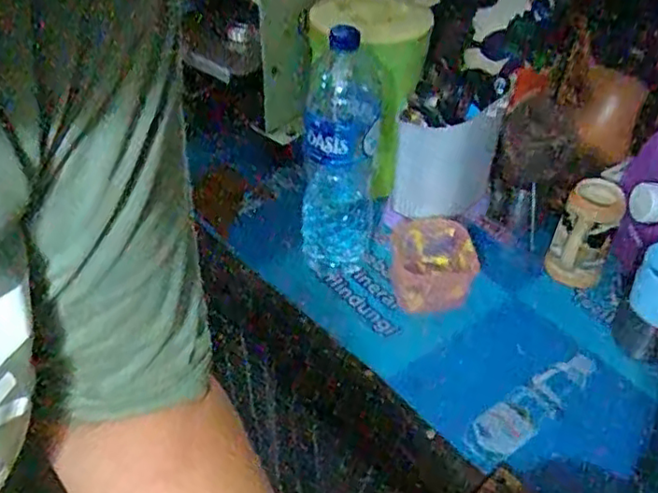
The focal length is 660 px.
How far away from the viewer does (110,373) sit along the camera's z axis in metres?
0.33

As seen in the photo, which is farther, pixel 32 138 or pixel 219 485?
pixel 219 485

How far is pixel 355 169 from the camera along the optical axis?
766mm

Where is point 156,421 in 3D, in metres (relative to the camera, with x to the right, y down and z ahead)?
(-0.091, 0.093, 0.348)

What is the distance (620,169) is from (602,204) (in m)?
0.09

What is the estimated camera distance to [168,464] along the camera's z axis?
13.44 inches

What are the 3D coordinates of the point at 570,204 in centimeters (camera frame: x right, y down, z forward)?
(31.0, -5.3, 84.2)

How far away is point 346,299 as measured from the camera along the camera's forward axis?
2.792 feet

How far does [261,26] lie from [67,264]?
0.71 m

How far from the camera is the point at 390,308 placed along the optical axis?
0.82m

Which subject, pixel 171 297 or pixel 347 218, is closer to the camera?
pixel 171 297

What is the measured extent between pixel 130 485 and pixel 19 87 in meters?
0.22

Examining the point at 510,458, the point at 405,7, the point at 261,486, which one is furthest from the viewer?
the point at 405,7

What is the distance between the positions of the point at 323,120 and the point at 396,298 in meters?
0.24

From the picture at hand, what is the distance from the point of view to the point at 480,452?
68.8 centimetres

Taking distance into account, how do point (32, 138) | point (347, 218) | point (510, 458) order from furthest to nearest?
point (347, 218)
point (510, 458)
point (32, 138)

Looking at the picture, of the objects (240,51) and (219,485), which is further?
(240,51)

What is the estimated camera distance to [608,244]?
2.637ft

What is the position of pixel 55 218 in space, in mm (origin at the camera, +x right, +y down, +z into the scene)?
(-106, -11, 254)

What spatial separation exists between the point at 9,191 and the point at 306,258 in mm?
644

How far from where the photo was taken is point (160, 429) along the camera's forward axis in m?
0.35

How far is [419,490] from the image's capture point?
2.176 feet

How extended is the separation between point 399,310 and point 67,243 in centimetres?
59.2
